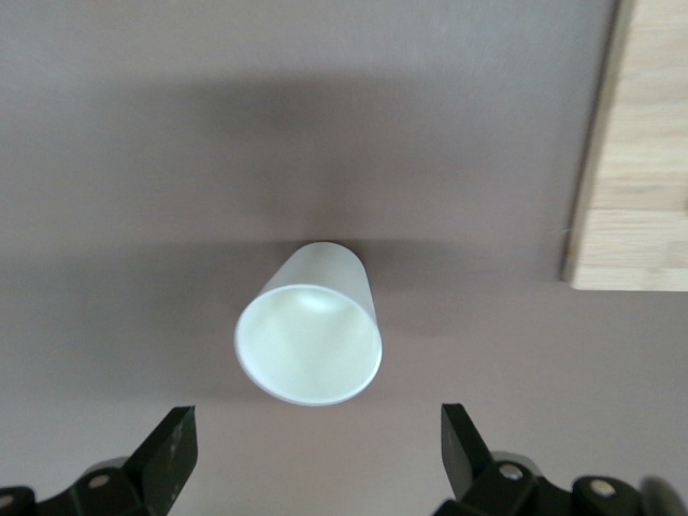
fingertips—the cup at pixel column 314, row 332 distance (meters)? About 0.100 m.
